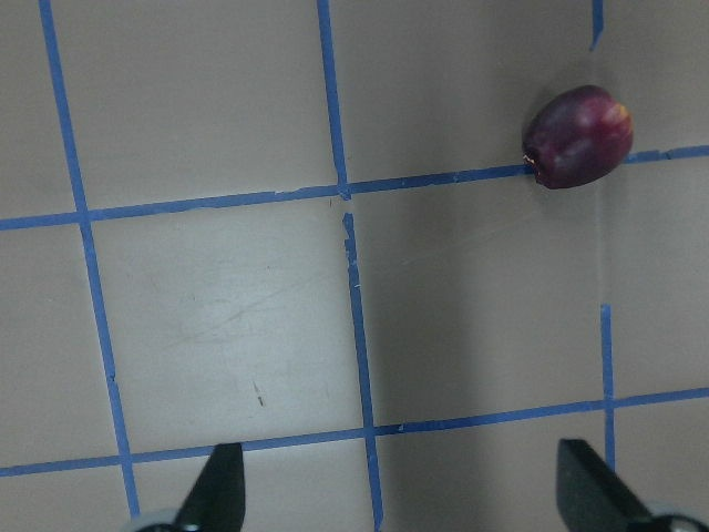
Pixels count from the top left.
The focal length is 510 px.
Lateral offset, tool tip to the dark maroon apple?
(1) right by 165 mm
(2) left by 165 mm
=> (1) right by 165 mm
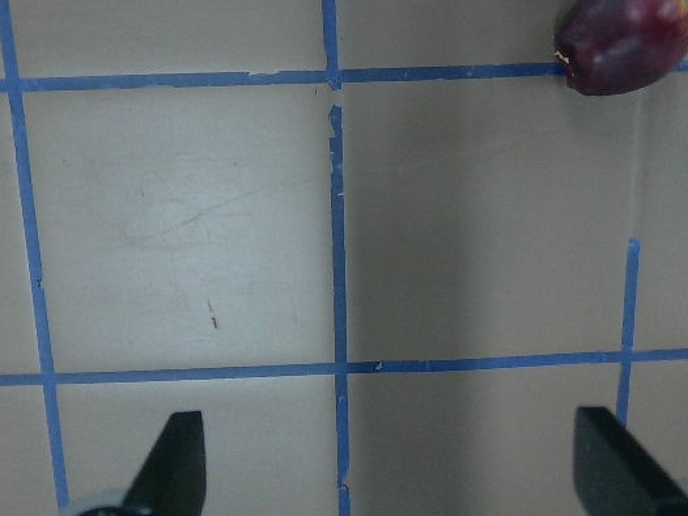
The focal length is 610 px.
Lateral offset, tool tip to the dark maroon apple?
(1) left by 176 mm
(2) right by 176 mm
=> (2) right by 176 mm
